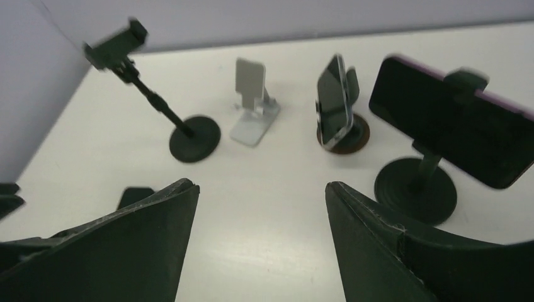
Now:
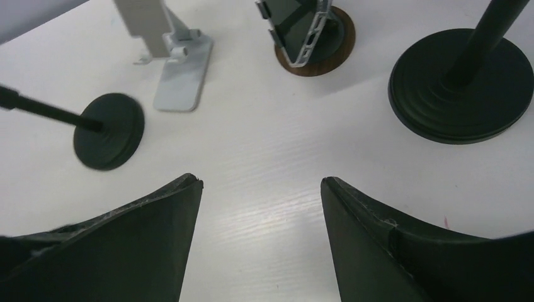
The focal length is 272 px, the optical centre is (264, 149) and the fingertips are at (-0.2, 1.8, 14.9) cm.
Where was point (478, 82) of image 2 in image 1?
[424, 195]
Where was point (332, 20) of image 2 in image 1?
[357, 127]
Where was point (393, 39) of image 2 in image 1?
[386, 150]
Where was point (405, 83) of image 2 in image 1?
[385, 180]
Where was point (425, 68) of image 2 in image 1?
[397, 176]
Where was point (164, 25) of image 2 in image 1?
[258, 93]
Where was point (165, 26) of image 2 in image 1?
[259, 94]
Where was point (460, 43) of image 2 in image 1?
[420, 169]
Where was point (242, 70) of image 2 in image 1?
[292, 134]
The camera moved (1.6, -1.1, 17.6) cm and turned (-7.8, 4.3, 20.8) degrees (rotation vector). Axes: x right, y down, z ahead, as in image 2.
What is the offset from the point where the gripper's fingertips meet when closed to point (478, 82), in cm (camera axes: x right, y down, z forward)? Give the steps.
Match in image 1: (424, 195)
Lens distortion: small
With the camera's turn undone = (424, 195) rotated by (7.8, -4.3, -20.8) degrees = (397, 104)
Disparity in x = 397 - 478 = -81 px
Pixels from centre = 397 - 264 = 133 px
Depth = (focal length * move right - pixels from centre * move ahead) / disparity = (272 * 1.6 - 133 * 17.6) / (-81) = (435.2 - 2340.8) / (-81) = -1905.6 / (-81) = 23.5 cm
Right of the camera ~ 18.7 cm
Down from the camera ~ -5.9 cm
Offset = (right, down, depth) - fingertips = (18.7, -5.9, 23.5) - (-0.2, 1.8, 14.9) = (18.9, -7.7, 8.6) cm
Between the fingers? no
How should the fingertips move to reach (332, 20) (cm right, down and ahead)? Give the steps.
Match in image 1: (357, 127)
Lens distortion: small
With the camera's turn undone = (357, 127) rotated by (7.8, -4.3, -20.8) degrees = (317, 62)
Disparity in y = 62 - 20 = 42 px
Pixels from centre = 62 - 149 = -87 px
Depth = (focal length * move down - pixels from centre * move ahead) / disparity = (272 * (-1.1) - (-87) * 17.6) / 42 = (-299.2 - (-1531.2)) / 42 = 1232 / 42 = 29.3 cm
Right of the camera = (x - centre x) * depth / focal length = (332 - 264) * 29.3 / 272 = 7.3 cm
Down from the camera = (y - centre y) * depth / focal length = (20 - 149) * 29.3 / 272 = -13.9 cm
Offset = (right, down, depth) - fingertips = (7.3, -13.9, 29.3) - (-0.2, 1.8, 14.9) = (7.5, -15.7, 14.4) cm
Between the fingers? no
